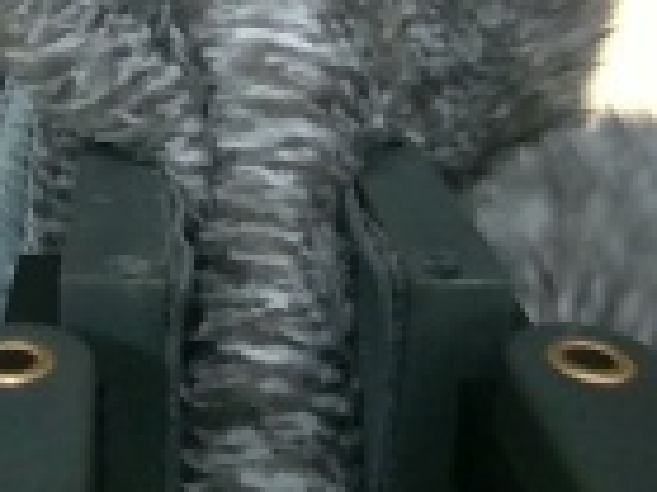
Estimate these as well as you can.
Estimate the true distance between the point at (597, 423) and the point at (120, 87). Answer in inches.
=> 1.8
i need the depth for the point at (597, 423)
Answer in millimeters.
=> 70
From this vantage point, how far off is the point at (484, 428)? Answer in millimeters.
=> 81
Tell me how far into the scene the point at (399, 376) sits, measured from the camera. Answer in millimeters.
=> 81
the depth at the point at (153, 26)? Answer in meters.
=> 0.088
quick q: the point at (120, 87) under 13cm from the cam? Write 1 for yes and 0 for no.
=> 1
